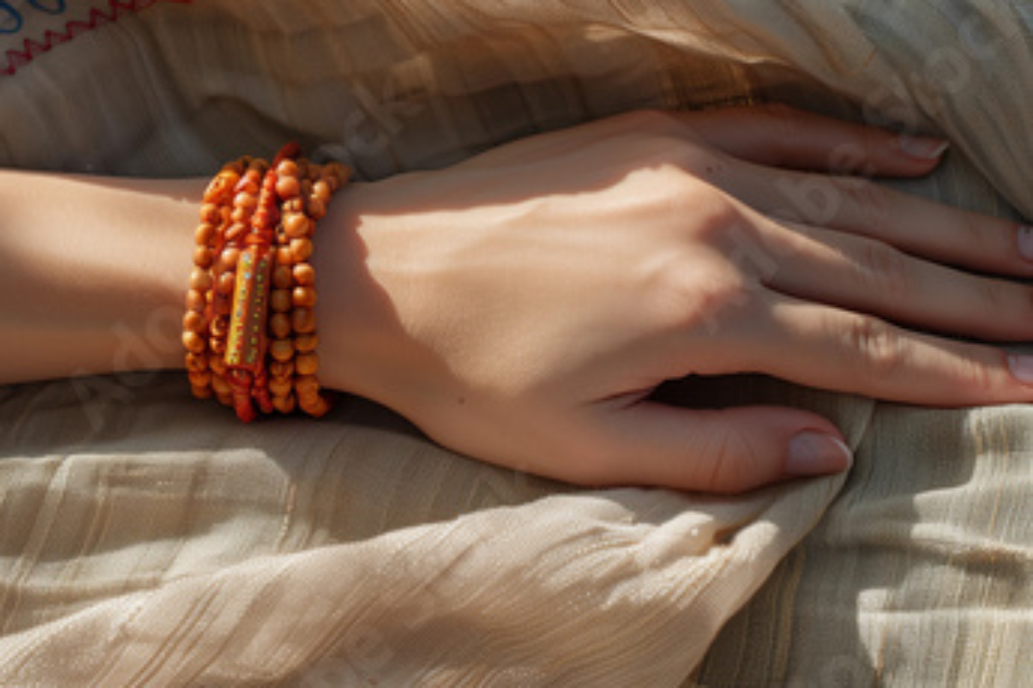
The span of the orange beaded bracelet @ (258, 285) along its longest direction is 2.7 inches.
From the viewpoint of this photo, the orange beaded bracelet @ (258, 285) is 20.3 inches away.
